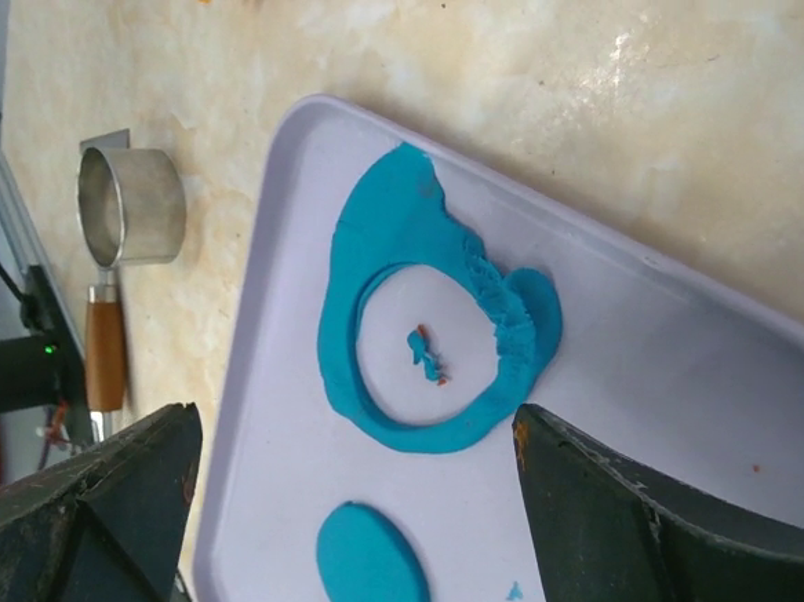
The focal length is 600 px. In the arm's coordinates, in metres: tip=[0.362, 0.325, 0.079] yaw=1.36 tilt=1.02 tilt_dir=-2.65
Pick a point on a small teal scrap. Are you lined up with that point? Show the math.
Small teal scrap: at (426, 353)
Going straight down, the gripper lands at: (483, 382)
Gap right in the image: about -0.024 m
Gap up in the image: about 0.005 m
Image right, in the arm's axes = (cos(yaw), sin(yaw)) = (cos(1.36), sin(1.36)) = (0.209, 0.978)
Image up, in the arm's axes = (-sin(yaw), cos(yaw)) = (-0.978, 0.209)
Move = gap right * image right + gap up * image up = -0.024 * (0.209, 0.978) + 0.005 * (-0.978, 0.209) = (-0.010, -0.022) m
Target = tip + move = (0.362, 0.325) + (-0.010, -0.022) = (0.352, 0.303) m
Distance to move = sqrt((-0.010)^2 + (-0.022)^2) = 0.024 m
Lined up (within 0.02 m)? 0.024 >= 0.02, so no
